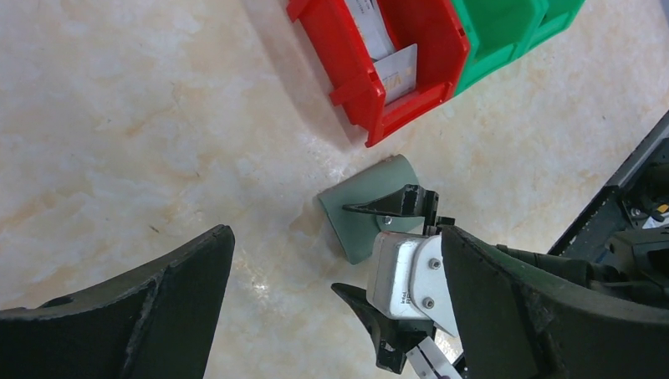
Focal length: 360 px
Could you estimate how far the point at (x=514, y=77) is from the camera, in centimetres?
Roughly 47.9 centimetres
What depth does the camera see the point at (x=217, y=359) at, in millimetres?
Roughly 311 millimetres
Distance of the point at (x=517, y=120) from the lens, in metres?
Roughly 0.478 metres
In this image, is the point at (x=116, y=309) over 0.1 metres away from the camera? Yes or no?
No
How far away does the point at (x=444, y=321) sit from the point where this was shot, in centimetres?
Roughly 18.2 centimetres
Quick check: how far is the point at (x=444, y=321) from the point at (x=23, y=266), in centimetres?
Roughly 28.9 centimetres
